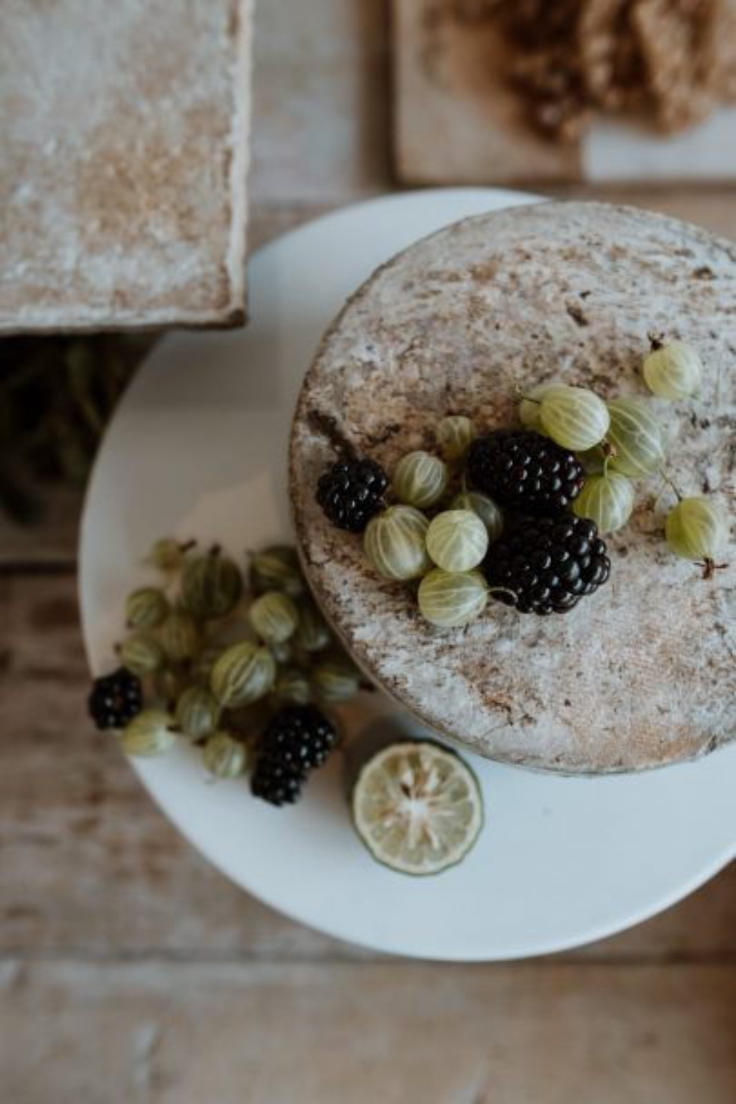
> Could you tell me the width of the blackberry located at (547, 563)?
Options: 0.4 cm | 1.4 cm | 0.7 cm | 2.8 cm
2.8 cm
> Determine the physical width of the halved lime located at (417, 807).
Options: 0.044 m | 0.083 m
0.044 m
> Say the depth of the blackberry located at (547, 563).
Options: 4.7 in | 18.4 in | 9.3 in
18.4 in
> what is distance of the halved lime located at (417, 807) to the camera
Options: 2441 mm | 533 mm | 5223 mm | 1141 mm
533 mm
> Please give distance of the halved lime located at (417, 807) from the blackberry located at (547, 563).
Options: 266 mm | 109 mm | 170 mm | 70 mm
109 mm
